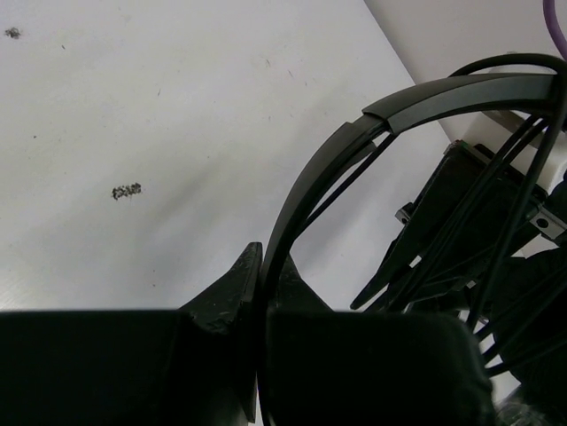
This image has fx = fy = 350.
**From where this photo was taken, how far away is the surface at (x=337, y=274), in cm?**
48.0

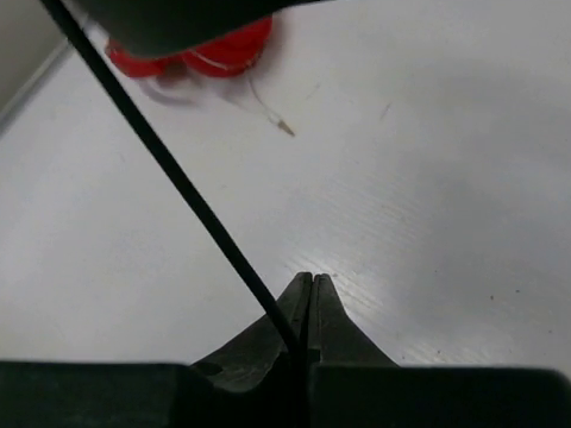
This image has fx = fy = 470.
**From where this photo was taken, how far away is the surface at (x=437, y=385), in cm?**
3.2

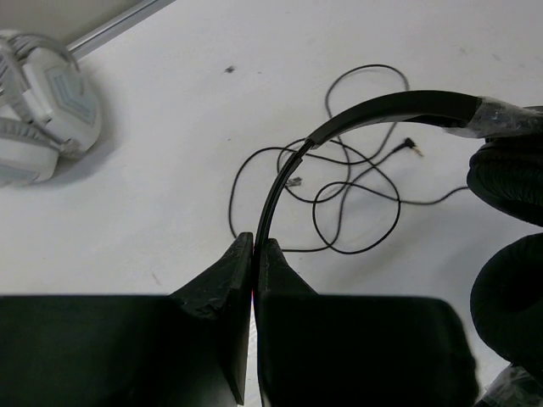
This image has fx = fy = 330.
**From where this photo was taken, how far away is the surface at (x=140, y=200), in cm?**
37.7

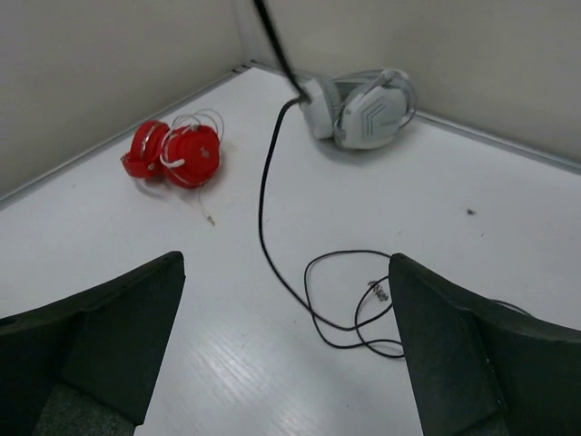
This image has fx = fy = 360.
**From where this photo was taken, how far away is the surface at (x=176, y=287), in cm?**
14.0

